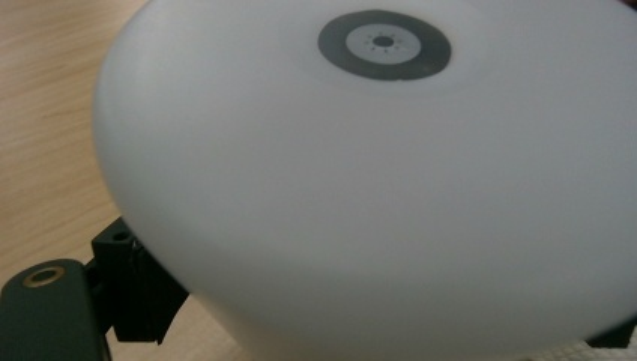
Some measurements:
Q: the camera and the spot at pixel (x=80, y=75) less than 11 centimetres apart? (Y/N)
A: N
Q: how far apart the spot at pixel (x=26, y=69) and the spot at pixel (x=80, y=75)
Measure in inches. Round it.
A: 2 inches
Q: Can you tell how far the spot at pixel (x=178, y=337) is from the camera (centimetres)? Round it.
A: 14 centimetres
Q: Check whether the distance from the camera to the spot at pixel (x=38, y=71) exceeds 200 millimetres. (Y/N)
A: Y
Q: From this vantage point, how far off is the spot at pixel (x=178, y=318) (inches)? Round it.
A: 6 inches
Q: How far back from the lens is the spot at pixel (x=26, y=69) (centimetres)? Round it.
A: 25 centimetres
